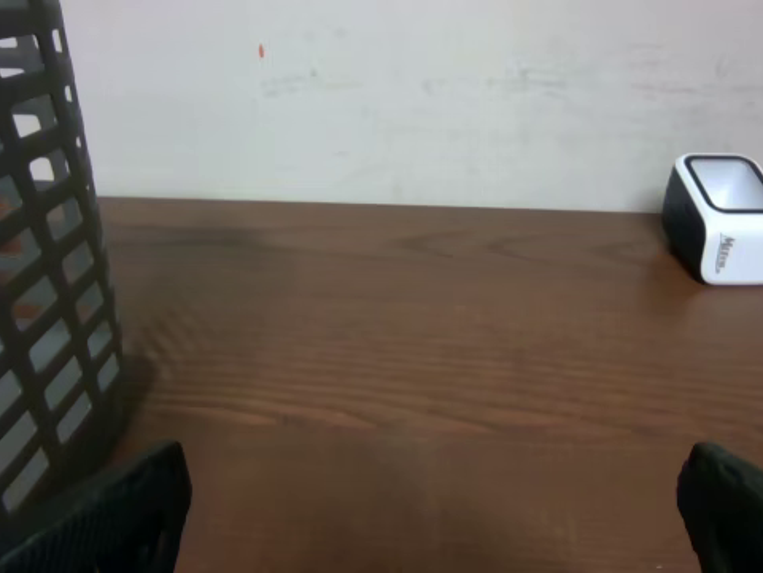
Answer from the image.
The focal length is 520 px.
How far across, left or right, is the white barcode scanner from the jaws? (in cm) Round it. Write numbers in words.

Right twenty-seven centimetres

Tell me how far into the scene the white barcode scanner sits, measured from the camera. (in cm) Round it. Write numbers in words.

Forty-five centimetres

